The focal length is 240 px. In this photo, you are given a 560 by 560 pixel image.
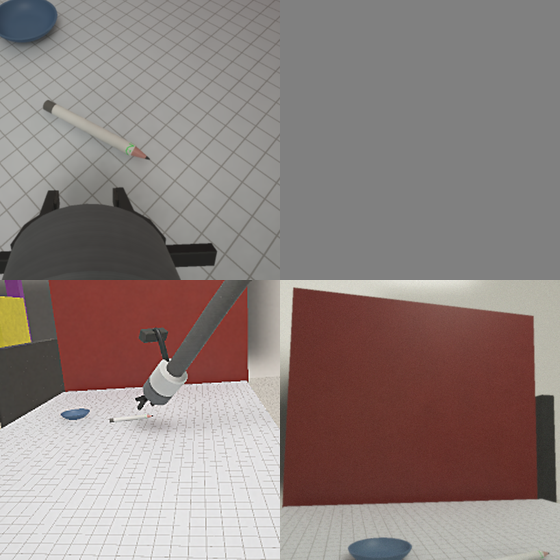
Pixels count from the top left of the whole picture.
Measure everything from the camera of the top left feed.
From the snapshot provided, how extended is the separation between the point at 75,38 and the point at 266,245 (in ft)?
0.949

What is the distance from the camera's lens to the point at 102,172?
0.222m

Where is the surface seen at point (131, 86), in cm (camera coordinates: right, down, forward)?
(-1.2, -5.9, 27.8)

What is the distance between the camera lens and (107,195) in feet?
0.699

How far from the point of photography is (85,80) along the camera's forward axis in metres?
0.271

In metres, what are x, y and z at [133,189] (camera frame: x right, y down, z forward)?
(-0.008, 0.044, 0.220)

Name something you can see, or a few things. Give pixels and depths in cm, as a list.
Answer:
- bowl (23, 19): 29.9 cm
- marker (93, 129): 23.0 cm

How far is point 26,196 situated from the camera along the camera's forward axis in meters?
0.197

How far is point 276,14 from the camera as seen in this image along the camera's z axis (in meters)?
0.378

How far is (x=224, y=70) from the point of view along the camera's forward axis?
1.023 feet

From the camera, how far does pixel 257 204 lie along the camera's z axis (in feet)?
0.778

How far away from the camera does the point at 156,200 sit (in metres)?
0.220
